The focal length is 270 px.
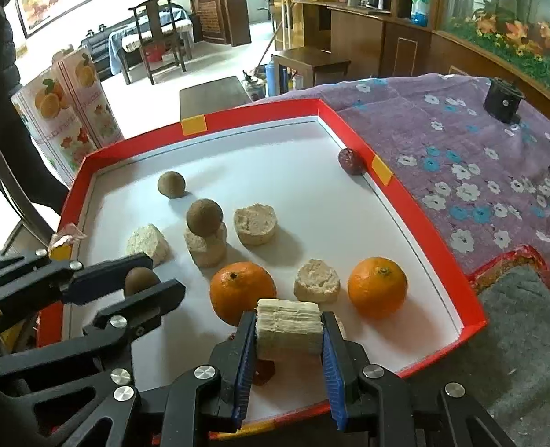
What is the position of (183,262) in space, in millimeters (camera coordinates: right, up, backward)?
(-62, -25, -175)

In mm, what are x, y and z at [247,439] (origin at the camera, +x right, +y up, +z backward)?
(-16, -112, -108)

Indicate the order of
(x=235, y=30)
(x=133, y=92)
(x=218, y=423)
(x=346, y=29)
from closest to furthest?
(x=218, y=423) → (x=346, y=29) → (x=133, y=92) → (x=235, y=30)

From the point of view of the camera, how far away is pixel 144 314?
113mm

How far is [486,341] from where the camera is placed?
127 millimetres

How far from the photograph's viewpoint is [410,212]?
173 mm

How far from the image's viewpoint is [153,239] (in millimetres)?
166

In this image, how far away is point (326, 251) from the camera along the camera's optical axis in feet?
0.577

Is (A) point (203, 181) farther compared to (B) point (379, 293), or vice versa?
(A) point (203, 181)

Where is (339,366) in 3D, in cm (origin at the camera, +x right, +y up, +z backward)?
(2.1, -4.6, -7.8)

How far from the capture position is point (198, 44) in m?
3.443

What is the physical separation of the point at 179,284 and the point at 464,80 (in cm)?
58.0

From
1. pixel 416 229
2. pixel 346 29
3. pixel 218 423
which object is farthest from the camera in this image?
pixel 346 29

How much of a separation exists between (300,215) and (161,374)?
0.142 m

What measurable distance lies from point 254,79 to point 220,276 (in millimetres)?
2022

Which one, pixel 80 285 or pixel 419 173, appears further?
pixel 419 173

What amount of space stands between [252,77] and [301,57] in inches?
28.06

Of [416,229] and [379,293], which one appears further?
[416,229]

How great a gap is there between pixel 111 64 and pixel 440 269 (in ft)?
12.668

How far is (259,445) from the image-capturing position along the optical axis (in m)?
0.106

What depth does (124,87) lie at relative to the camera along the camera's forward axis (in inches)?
104.12

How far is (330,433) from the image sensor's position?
10.8 centimetres

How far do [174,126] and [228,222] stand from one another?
0.135 m
